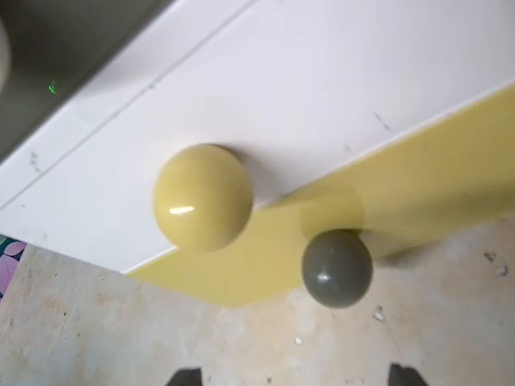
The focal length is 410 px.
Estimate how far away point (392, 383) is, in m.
0.09
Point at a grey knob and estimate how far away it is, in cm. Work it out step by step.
Position in the image: (337, 267)
Edges: (302, 273), (372, 265)
Span in the image = √((372 - 302)² + (273 - 265)²) = 70 px
Physical span ≈ 2.7 cm
Depth = focal length × physical span / span in the image = 410 × 2.7 / 70 = 15.8 cm
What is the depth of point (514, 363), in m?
0.14
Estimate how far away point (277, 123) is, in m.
0.11
